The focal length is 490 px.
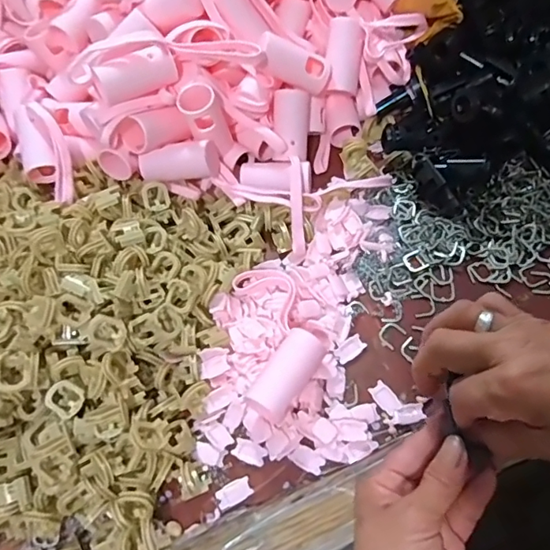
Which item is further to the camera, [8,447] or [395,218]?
[395,218]

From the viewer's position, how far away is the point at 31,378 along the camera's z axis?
13.43 inches

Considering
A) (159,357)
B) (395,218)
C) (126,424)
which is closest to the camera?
(126,424)

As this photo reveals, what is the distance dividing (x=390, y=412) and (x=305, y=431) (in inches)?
2.46

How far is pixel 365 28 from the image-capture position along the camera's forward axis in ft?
1.396

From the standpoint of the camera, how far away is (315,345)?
1.138 feet

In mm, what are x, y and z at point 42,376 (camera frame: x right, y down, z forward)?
(-161, 70, 354)

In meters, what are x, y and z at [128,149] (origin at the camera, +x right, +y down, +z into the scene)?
(-0.123, -0.106, 0.419)

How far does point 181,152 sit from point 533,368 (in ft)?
1.010

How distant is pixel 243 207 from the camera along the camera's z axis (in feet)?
1.404

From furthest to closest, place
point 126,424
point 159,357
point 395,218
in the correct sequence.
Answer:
point 395,218 > point 159,357 > point 126,424

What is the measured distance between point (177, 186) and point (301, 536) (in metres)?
0.288

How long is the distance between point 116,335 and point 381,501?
8.15 inches

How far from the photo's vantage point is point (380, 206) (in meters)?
0.427

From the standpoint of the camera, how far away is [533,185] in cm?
40.6

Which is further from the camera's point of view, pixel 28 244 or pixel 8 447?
pixel 28 244

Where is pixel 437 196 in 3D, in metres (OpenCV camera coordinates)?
(0.140, -0.067, 0.418)

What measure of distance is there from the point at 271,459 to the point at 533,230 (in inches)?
10.88

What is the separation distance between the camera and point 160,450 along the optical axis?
1.142 feet

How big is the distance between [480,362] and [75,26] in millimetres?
430

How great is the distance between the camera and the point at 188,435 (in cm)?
35.8

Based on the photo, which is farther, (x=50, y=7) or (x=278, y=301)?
(x=50, y=7)

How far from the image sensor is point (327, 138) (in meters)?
0.465
